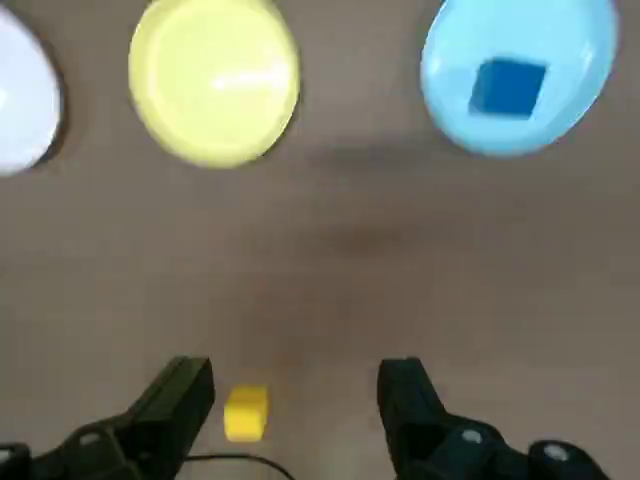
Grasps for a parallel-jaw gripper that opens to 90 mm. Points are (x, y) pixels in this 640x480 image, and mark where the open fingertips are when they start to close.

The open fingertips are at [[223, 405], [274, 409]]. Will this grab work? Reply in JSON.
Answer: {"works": true}

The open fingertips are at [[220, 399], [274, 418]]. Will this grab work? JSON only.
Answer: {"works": true}

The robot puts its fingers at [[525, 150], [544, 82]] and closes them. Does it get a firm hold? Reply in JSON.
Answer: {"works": false, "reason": "slips"}

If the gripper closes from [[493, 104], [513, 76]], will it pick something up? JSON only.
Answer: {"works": false, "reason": "too_narrow"}

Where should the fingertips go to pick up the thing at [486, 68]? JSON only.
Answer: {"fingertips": [[481, 124], [526, 55]]}

